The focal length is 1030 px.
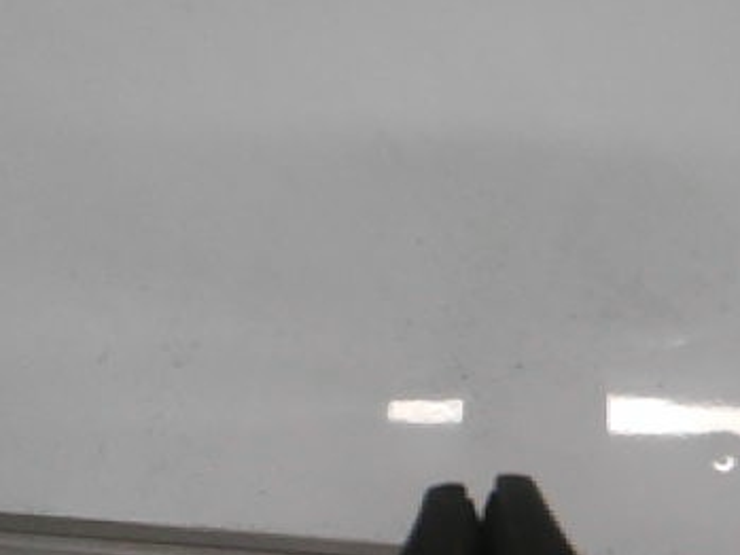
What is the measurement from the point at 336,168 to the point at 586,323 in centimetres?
5.2

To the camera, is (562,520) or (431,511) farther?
(562,520)

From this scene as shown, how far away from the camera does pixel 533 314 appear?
177 millimetres

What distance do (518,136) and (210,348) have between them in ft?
0.215

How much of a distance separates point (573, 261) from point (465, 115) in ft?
0.105

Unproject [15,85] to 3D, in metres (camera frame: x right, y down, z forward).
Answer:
(-0.063, -0.034, 0.195)

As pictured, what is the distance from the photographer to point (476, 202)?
7.09 inches

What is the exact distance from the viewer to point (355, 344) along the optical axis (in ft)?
0.598

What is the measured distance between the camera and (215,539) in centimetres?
18.3

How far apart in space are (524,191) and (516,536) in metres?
0.092

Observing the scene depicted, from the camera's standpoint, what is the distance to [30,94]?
0.640 feet

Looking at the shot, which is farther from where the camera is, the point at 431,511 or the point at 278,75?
the point at 278,75

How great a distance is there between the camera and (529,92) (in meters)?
0.179

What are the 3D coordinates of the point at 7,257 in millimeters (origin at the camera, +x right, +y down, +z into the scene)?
(-64, -4, 194)

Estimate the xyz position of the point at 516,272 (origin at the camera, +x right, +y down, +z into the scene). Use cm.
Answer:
(2.5, -0.1, 17.8)

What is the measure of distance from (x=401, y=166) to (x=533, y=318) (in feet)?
0.116

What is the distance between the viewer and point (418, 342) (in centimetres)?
18.0

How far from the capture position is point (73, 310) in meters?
0.191

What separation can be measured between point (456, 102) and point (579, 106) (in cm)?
2.2

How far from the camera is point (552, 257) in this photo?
17.7cm
